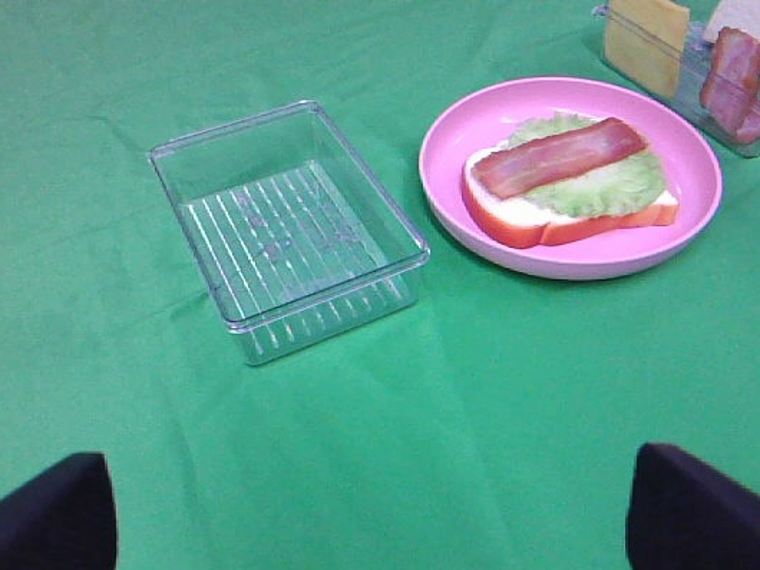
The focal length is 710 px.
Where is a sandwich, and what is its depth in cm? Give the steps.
Location: (575, 178)
Edges: (462, 196), (658, 160)
Size in the image = √((658 - 462)² + (196 - 160)²) = 199 px
True size ≈ 14.4 cm
Distance = focal length × true size / size in the image = 710 × 14.4 / 199 = 51.4 cm
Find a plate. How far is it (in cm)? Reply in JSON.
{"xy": [485, 115], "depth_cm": 57.3}
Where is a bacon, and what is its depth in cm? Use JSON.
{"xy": [521, 168], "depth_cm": 50.5}
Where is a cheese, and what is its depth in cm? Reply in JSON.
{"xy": [646, 29], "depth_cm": 58.3}
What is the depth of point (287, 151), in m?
0.555
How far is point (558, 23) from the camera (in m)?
0.697
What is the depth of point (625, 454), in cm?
39.2
